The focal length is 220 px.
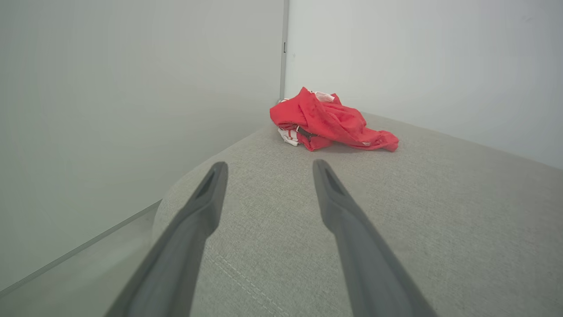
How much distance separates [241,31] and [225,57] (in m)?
0.099

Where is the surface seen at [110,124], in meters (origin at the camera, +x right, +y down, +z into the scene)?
(-0.348, -0.055, 0.431)

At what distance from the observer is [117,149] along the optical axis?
456 millimetres

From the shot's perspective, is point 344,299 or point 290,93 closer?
point 344,299

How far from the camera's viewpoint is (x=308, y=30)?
768 mm

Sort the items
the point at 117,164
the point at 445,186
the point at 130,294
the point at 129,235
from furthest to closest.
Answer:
the point at 129,235 > the point at 117,164 > the point at 445,186 > the point at 130,294

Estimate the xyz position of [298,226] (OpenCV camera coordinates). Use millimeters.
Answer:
(22, 88, 249)

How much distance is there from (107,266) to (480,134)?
1.023 m

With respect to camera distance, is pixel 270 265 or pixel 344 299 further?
pixel 270 265

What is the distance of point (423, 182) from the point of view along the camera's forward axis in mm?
292

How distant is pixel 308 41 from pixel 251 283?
2.609 feet

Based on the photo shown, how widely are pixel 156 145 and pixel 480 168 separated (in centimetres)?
65.5

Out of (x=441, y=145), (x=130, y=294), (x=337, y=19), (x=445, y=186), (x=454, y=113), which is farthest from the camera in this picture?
(x=337, y=19)

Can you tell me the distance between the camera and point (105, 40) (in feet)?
1.261

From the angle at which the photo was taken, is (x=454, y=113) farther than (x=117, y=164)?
Yes

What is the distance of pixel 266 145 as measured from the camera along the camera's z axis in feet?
1.278

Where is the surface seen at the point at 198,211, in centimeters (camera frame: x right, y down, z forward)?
(-2.9, 2.1, 7.6)

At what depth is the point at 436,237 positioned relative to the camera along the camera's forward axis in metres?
0.226

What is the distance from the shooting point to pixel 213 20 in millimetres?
563

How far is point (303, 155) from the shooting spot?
0.356 metres

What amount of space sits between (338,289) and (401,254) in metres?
0.075

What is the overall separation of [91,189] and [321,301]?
497mm

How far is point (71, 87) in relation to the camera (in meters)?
0.364
